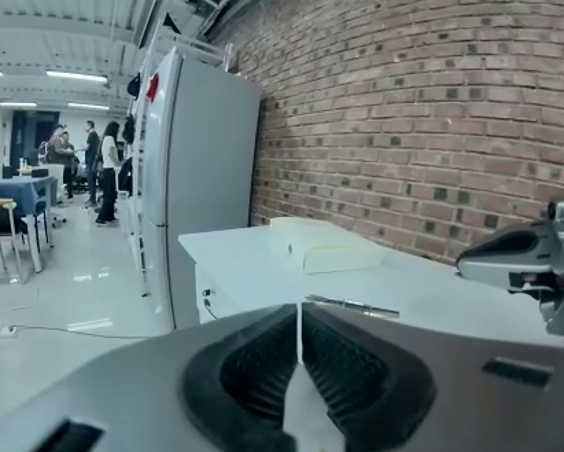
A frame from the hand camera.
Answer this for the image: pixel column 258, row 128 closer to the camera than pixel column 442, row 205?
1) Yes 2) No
2) No
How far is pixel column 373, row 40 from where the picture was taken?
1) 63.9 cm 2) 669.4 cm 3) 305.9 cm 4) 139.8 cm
1) 63.9 cm
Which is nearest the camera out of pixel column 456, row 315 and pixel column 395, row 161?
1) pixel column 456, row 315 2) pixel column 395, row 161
1) pixel column 456, row 315
